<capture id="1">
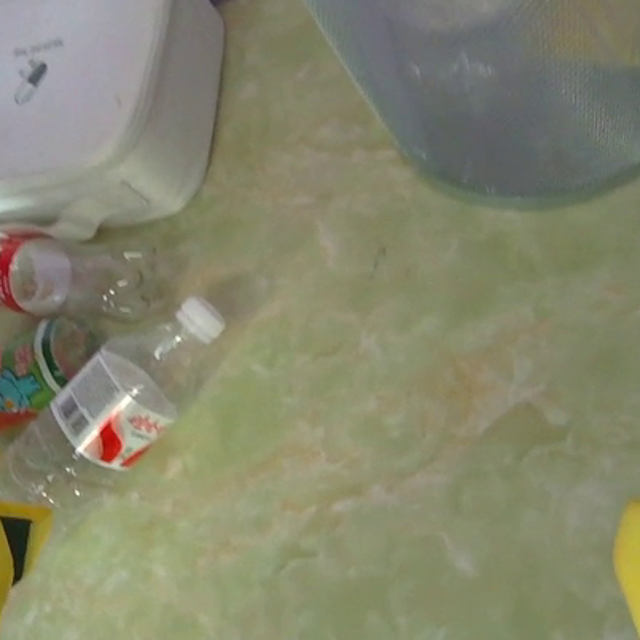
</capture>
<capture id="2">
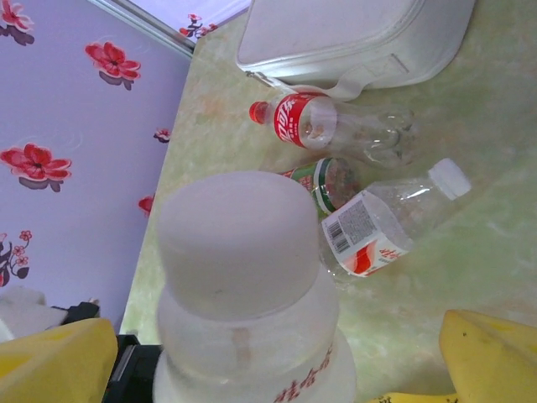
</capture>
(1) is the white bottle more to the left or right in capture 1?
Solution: left
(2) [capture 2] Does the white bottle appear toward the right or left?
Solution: right
